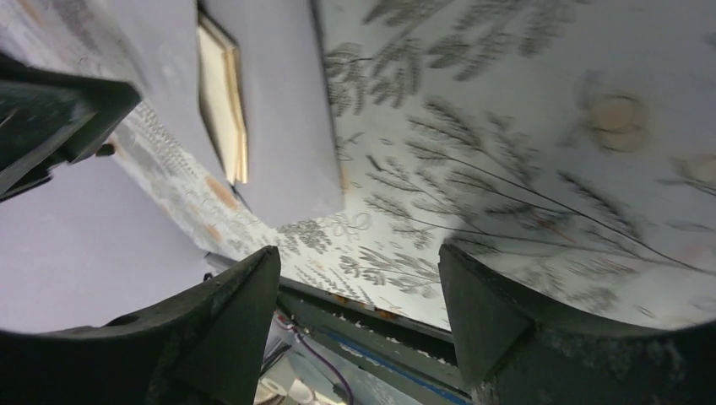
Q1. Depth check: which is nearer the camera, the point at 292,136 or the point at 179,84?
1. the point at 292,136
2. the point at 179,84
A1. 1. the point at 292,136

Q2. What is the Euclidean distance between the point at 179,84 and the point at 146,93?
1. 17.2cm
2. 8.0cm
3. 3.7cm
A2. 2. 8.0cm

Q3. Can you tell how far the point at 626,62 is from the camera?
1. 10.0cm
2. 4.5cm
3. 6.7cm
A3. 3. 6.7cm

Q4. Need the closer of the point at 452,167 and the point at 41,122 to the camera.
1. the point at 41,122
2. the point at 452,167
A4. 2. the point at 452,167

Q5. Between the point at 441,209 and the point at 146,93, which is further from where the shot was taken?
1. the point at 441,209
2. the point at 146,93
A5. 2. the point at 146,93

